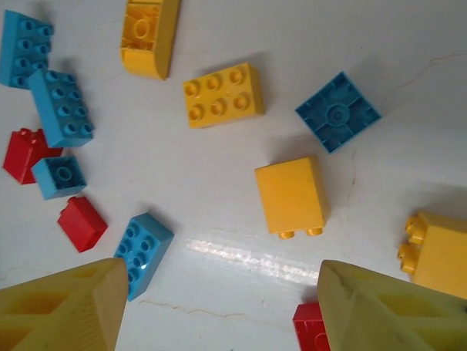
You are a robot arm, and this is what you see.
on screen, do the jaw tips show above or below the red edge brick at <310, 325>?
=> Above.
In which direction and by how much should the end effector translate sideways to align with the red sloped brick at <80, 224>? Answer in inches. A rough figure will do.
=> left 5
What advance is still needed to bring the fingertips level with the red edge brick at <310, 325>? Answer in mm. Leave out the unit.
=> 47
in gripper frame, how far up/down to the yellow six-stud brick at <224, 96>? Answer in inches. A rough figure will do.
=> up 1
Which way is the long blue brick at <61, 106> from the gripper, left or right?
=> left
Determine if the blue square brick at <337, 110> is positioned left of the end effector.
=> No.
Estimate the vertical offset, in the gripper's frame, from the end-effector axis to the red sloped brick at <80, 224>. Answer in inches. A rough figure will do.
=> down 4
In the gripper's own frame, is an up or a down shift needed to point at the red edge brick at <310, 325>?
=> down
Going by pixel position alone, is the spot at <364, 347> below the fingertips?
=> Yes.
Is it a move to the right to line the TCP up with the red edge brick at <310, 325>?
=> Yes.
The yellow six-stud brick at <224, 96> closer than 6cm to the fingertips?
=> No.
